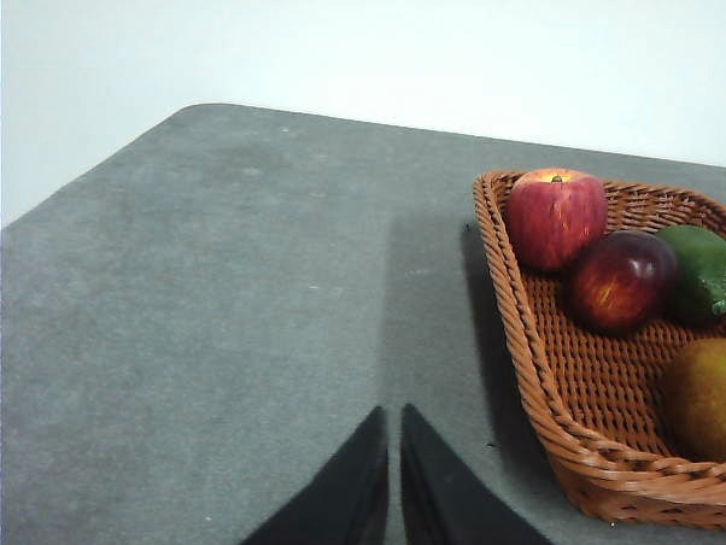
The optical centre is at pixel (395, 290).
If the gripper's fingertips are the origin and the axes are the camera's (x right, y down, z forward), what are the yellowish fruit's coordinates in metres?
(0.141, 0.018, 0.117)
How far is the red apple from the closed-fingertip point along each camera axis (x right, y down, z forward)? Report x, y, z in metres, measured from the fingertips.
(0.105, -0.078, 0.238)
